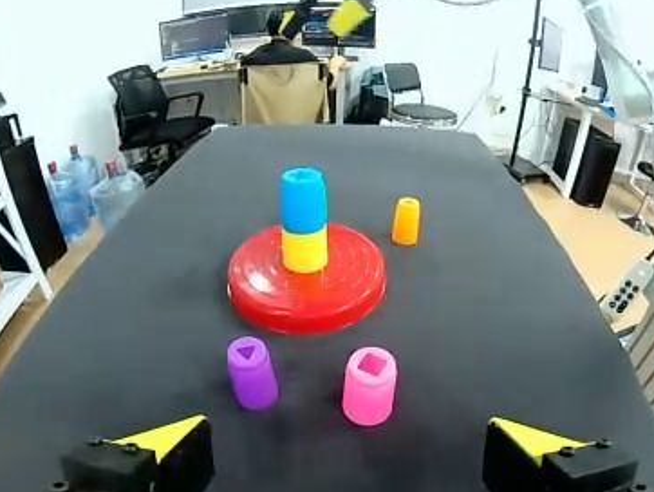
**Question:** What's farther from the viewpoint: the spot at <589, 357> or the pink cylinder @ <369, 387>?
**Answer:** The spot at <589, 357>, I'd say.

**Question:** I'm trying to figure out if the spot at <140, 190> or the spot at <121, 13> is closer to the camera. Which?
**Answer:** Looks like the spot at <140, 190>.

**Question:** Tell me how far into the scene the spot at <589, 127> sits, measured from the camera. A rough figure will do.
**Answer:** Depth: 225 centimetres.

